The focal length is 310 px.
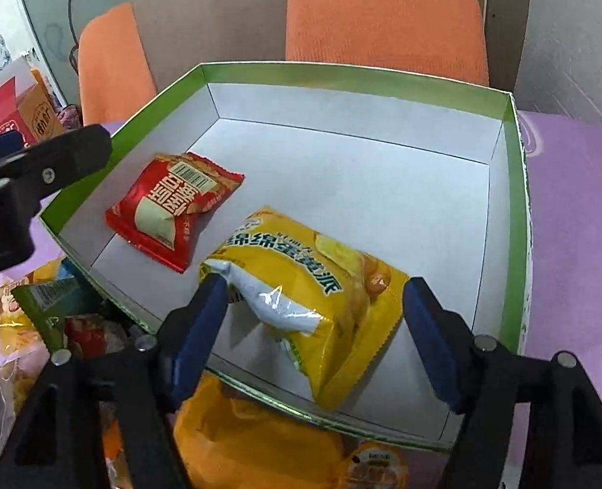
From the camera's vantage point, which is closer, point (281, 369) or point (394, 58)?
point (281, 369)

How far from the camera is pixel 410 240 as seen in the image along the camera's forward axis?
0.187 metres

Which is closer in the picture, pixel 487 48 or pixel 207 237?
pixel 207 237

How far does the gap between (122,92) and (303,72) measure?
71.7 cm

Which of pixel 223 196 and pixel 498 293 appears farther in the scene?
pixel 223 196

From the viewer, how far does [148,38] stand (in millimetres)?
545

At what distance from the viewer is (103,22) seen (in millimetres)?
540

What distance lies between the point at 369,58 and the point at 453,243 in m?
0.403

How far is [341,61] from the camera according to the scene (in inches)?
17.69

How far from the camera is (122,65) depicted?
1.993 ft

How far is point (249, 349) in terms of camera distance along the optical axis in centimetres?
16.4

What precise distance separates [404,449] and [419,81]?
0.725 feet

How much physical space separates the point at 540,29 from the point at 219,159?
824mm

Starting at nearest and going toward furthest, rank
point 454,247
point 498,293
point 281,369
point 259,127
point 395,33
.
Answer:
point 498,293
point 281,369
point 454,247
point 259,127
point 395,33

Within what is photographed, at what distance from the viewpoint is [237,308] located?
0.177 meters

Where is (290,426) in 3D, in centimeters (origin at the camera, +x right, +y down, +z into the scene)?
(-0.6, 8.1, 12.0)

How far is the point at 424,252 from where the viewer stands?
180 millimetres

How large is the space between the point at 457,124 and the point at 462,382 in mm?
191

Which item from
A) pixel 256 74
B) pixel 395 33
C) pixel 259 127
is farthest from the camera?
pixel 395 33

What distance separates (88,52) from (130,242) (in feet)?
2.674

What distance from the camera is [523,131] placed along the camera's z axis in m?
0.220

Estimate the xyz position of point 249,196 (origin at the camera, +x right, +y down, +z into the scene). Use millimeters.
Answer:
(-39, -35, 228)

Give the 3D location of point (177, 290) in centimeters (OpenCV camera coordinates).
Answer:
(-8.1, 3.2, 19.0)
